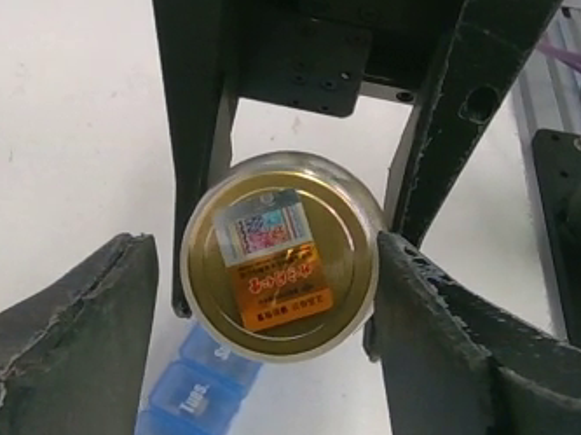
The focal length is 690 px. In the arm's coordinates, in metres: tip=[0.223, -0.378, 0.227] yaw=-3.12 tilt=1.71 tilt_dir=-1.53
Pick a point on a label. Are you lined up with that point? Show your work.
Label: pixel (278, 275)
Spot straight below the gripper: (261, 250)
Error right in the picture ≈ 0.003 m
Error up in the picture ≈ -0.013 m
Picture right, in the arm's axes = (cos(yaw), sin(yaw)) = (cos(-3.12), sin(-3.12)) = (-1.000, -0.022)
Picture up, in the arm's axes = (-sin(yaw), cos(yaw)) = (0.022, -1.000)
Move = error right * picture right + error up * picture up = 0.003 * (-1.000, -0.022) + (-0.013) * (0.022, -1.000) = (-0.003, 0.013) m
Goal = tip + move = (0.223, -0.378) + (-0.003, 0.013) = (0.220, -0.365) m
Distance to move = sqrt((-0.003)^2 + 0.013^2) = 0.013 m
Lined up (within 0.02 m)? 0.013 < 0.02, so yes
